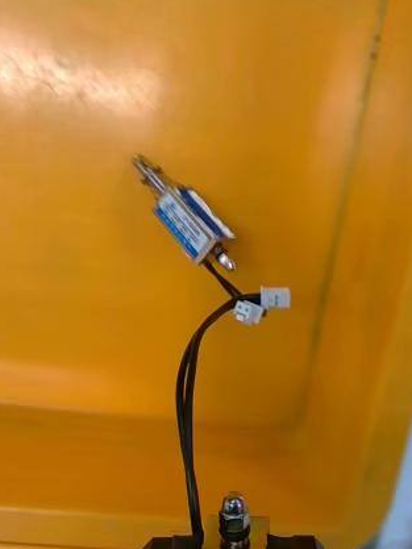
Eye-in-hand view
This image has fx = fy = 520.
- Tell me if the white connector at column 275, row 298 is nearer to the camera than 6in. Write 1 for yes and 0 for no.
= 0
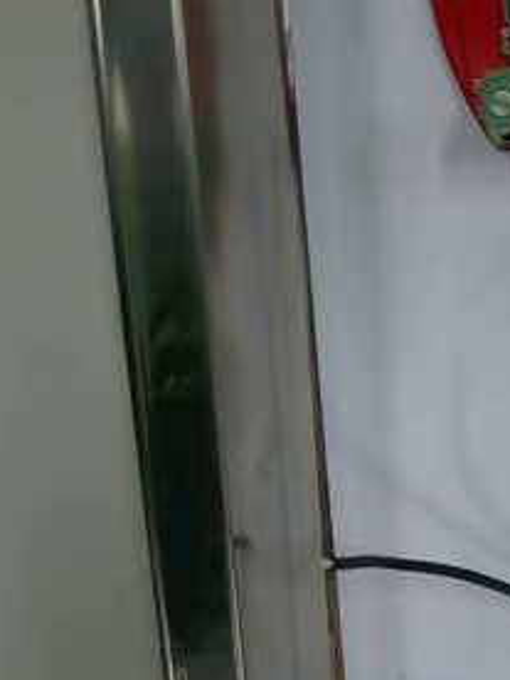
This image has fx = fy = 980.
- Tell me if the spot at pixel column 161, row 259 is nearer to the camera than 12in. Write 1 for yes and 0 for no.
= 1
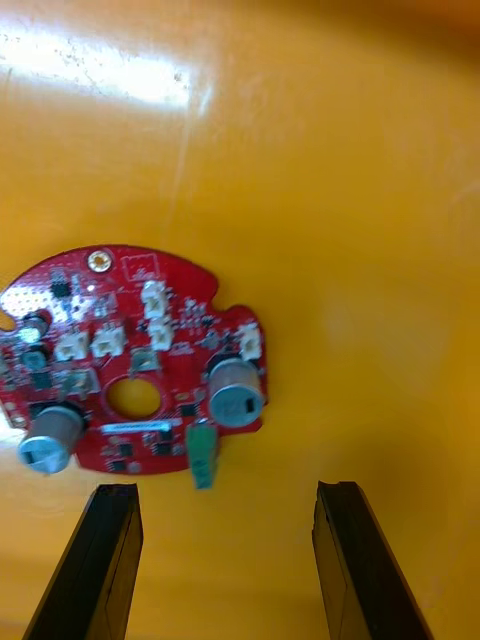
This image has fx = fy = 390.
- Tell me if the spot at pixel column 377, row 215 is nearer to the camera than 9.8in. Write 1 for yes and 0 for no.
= 1
